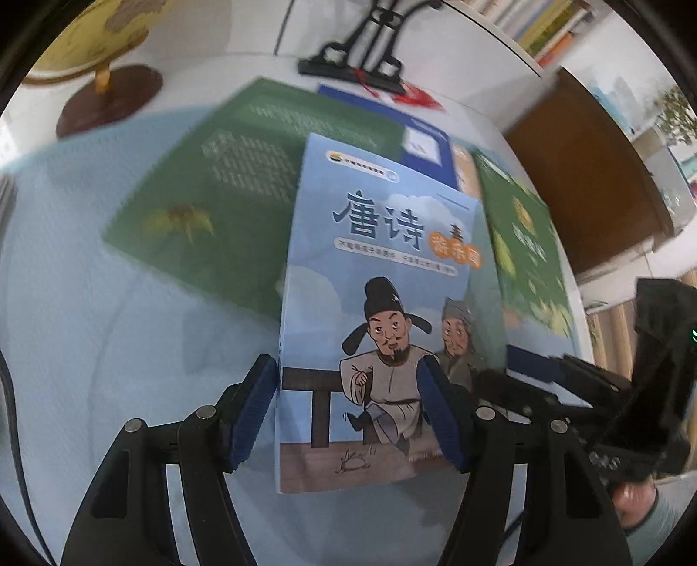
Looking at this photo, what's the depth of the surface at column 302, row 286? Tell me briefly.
Approximately 5.4 inches.
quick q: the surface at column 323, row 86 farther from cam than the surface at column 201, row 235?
Yes.
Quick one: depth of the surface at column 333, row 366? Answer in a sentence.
It's about 5.2 inches away.
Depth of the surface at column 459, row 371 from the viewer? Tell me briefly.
Depth: 6.2 inches.
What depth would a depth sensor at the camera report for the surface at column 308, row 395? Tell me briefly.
Estimated at 4.8 inches.
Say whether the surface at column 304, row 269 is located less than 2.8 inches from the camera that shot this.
No.
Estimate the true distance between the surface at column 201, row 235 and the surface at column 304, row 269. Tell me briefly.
Roughly 2.6 inches.
